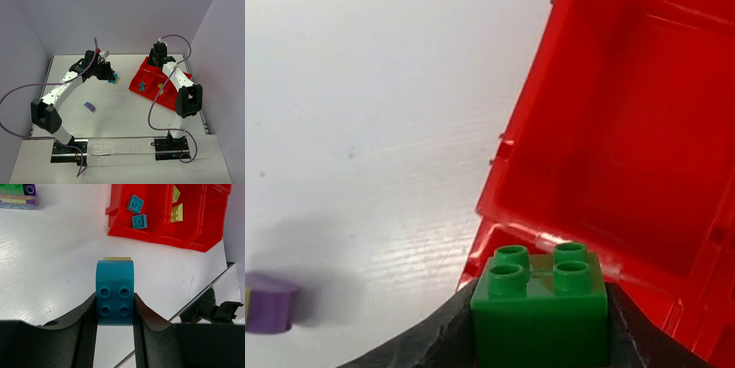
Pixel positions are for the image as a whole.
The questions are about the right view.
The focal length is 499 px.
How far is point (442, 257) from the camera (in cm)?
34.4
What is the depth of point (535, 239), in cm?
24.4
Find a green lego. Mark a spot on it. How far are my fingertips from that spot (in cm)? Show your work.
Where the fingertips would meet: pixel (545, 293), depth ≈ 14.9 cm
Green lego: pixel (539, 306), depth ≈ 11.7 cm
Ahead = object depth − fingertip depth = 11.7 − 14.9 = -3.2 cm
Right of the fingertips ≈ 0.0 cm
Down from the fingertips ≈ -0.1 cm
Straight-line distance = √(ahead² + right² + down²) = √((-3.2)² + 0.0² + (-0.1)²) = 3.2 cm
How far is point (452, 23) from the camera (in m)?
0.342
